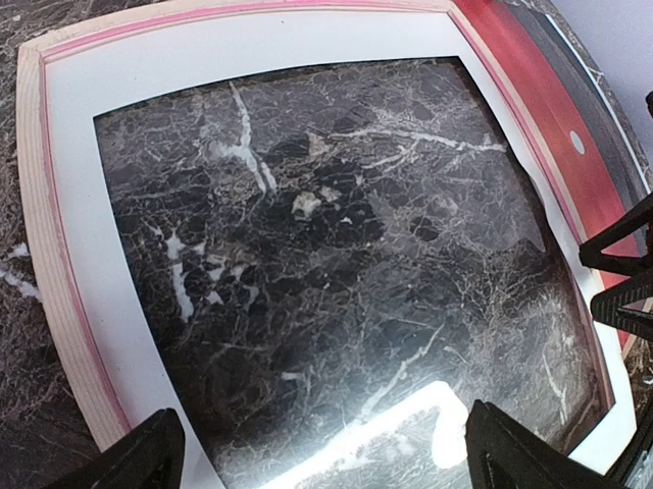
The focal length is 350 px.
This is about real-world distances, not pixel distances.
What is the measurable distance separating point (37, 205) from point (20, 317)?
0.171 feet

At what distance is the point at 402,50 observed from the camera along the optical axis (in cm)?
22.6

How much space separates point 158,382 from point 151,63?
6.46 inches

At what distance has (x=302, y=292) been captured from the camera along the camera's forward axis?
161 millimetres

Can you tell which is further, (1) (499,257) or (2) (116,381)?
(1) (499,257)

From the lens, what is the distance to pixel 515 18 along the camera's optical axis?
0.317 metres

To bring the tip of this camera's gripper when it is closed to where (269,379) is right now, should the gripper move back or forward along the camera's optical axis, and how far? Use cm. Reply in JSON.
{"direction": "forward", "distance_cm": 5.5}

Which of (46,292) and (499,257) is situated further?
(499,257)

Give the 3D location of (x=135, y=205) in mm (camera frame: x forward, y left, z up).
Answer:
(146, 84, 19)

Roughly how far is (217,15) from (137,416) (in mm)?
224

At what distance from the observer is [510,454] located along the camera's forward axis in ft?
0.215

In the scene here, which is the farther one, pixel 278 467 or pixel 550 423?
pixel 550 423

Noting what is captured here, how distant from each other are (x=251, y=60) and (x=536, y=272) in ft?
0.771

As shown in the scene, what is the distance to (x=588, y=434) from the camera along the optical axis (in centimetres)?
20.3

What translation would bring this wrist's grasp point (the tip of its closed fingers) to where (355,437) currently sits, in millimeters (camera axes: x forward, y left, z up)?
(59, -16, -39)

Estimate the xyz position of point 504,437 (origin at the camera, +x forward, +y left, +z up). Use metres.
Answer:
(0.070, -0.047, -0.048)

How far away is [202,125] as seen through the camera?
166 millimetres

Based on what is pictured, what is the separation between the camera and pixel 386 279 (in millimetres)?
176

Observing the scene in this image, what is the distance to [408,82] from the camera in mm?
220

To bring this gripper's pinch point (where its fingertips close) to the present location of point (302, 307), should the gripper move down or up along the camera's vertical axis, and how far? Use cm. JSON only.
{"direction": "up", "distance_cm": 2.6}

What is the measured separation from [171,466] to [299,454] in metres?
0.076

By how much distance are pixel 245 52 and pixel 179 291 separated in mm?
142

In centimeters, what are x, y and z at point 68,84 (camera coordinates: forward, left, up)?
(14.4, 13.7, 8.9)

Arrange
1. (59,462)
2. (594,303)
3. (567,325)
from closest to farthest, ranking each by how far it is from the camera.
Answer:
(59,462)
(594,303)
(567,325)

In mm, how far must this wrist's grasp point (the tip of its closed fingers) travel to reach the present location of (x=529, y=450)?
56

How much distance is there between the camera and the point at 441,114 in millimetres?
221

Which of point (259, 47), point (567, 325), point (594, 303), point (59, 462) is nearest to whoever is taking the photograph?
point (59, 462)
